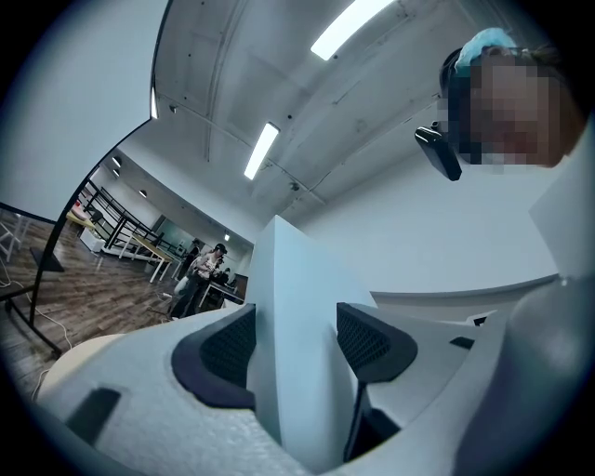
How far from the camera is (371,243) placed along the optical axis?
4.218 ft

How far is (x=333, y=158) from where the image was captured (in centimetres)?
203.9

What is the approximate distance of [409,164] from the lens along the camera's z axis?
1305mm

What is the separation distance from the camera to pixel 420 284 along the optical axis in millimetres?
733

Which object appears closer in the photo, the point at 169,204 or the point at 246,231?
the point at 246,231

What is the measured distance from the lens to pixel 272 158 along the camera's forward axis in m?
2.327

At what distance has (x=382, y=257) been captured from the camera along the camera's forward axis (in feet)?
3.623

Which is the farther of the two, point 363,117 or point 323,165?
point 323,165

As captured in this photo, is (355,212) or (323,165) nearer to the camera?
(355,212)

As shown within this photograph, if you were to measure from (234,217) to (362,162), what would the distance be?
296.9cm

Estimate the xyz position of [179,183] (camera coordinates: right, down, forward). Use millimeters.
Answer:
(-2848, -1288, 2683)

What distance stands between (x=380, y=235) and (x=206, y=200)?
358.4cm

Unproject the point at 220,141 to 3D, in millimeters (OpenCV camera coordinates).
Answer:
(-1717, -2122, 2546)

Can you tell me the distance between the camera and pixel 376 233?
1292mm

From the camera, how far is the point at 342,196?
224.7 centimetres

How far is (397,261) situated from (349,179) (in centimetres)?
155.2

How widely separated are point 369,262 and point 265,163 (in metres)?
2.400
